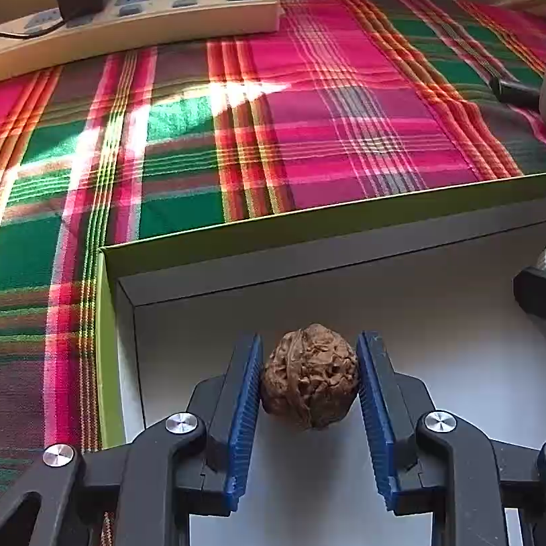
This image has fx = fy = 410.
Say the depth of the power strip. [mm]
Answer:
Roughly 260 mm.
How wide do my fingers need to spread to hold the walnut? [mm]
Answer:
It measures about 26 mm.
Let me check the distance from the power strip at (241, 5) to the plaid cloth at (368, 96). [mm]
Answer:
~120 mm
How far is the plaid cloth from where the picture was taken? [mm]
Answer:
233 mm, roughly.
